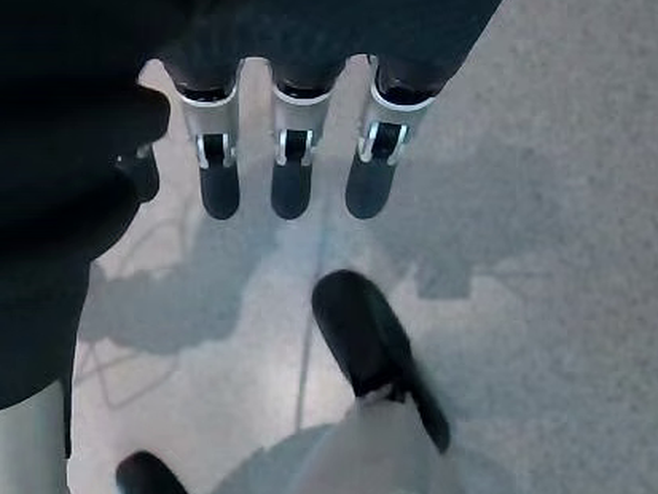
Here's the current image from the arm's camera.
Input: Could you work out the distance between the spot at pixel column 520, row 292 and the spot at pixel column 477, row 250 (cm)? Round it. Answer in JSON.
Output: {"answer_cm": 5}
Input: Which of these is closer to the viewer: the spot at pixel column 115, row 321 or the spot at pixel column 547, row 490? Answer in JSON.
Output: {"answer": "spot at pixel column 547, row 490"}
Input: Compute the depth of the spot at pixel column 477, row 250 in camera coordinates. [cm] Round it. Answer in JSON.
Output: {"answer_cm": 51}
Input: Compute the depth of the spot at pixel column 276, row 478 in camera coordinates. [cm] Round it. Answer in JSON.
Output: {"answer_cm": 52}
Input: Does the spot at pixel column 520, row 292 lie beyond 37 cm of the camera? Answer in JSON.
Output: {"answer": true}
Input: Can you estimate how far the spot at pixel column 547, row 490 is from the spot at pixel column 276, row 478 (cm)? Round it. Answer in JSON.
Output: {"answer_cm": 25}
